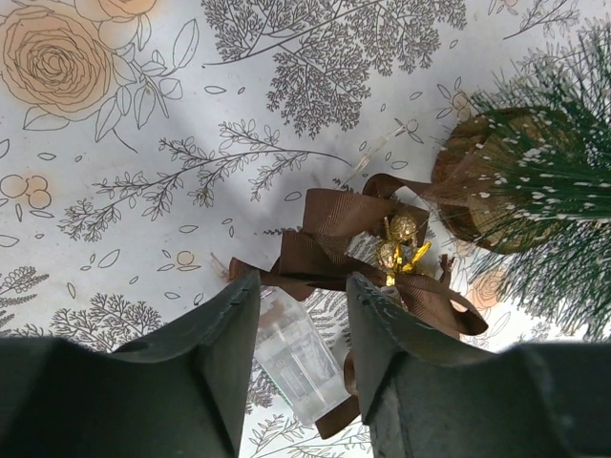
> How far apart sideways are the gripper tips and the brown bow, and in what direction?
Right 0.4 cm
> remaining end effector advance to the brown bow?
About 0.9 cm
